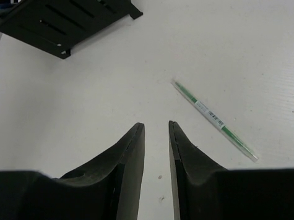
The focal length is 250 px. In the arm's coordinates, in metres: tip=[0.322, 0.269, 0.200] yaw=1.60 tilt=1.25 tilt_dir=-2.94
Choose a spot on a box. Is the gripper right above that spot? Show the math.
Box: at (65, 7)
Where the gripper would land: (227, 152)
Offset right in the image ≈ -0.191 m
Offset up in the image ≈ 0.210 m
Image right, in the arm's axes = (cos(yaw), sin(yaw)) = (cos(1.60), sin(1.60)) = (-0.029, 1.000)
Image up, in the arm's axes = (-sin(yaw), cos(yaw)) = (-1.000, -0.029)
Move = offset right × image right + offset up × image up = -0.191 × (-0.029, 1.000) + 0.210 × (-1.000, -0.029) = (-0.204, -0.197) m
Goal = tip + move = (0.322, 0.269) + (-0.204, -0.197) = (0.118, 0.072) m
Length of the move = √((-0.204)² + (-0.197)²) = 0.284 m
Lined up (within 0.02 m)? 0.284 ≥ 0.02, so no
